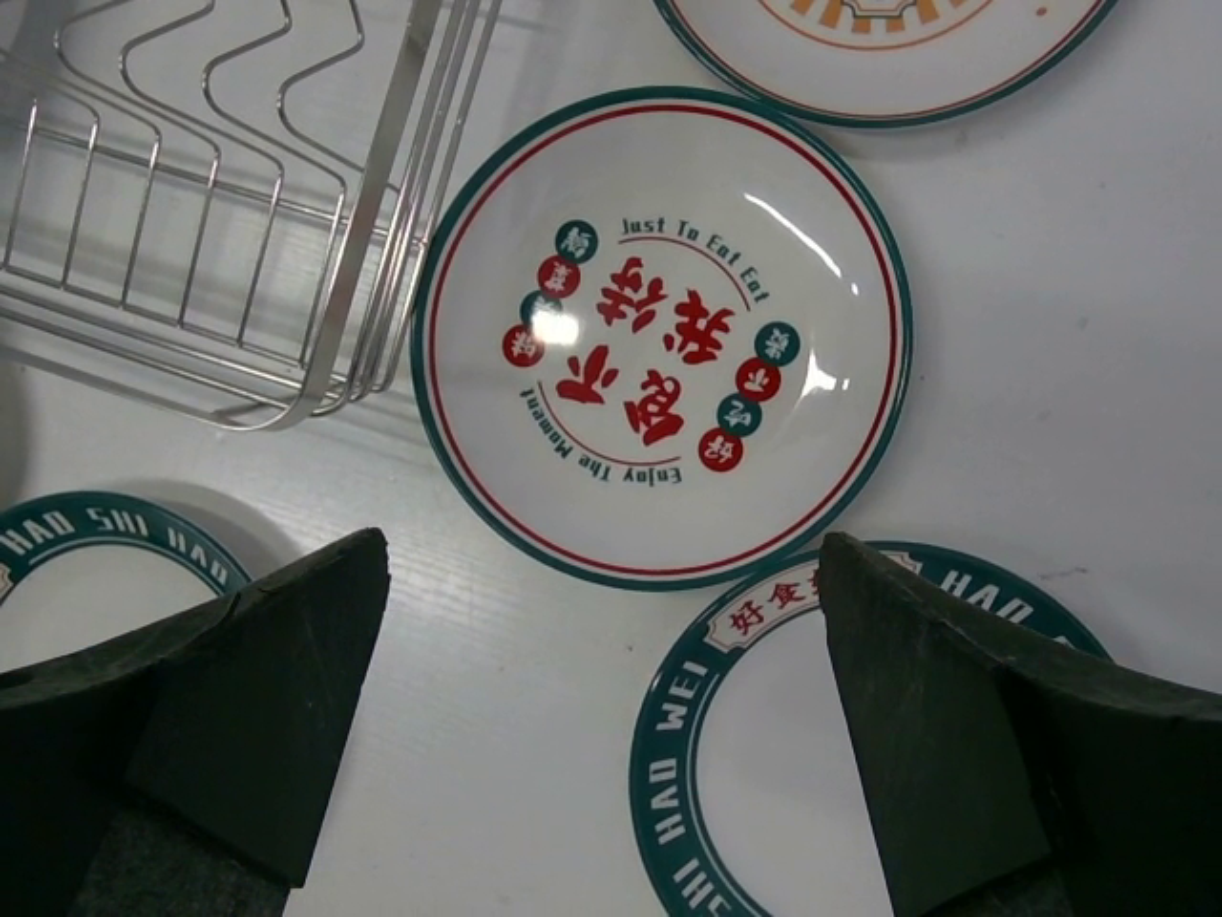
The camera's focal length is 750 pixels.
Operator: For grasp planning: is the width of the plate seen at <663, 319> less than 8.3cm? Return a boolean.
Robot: false
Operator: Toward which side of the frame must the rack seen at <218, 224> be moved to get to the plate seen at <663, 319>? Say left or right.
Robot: right
